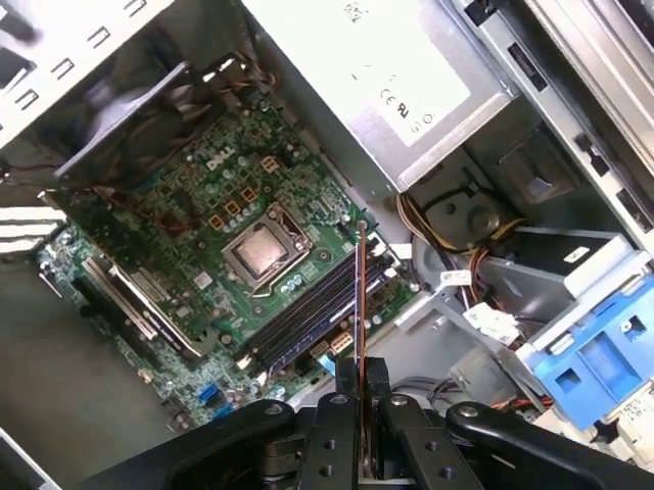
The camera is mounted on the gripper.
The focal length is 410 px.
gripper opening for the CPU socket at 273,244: 67 millimeters
